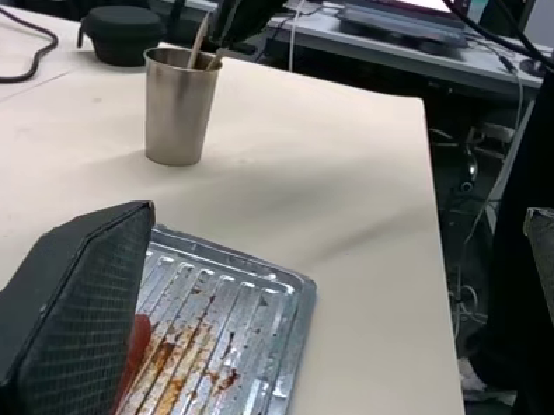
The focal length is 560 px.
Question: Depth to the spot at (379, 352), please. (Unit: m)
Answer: 0.297 metres.

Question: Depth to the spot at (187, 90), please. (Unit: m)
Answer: 0.412 metres.

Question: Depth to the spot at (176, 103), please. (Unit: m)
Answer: 0.417 metres.

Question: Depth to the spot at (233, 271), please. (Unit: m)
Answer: 0.325 metres.

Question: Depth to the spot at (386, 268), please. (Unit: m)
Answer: 0.374 metres.

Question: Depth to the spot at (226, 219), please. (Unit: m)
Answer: 0.390 metres.

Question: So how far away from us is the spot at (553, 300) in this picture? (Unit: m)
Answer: 0.091 metres.

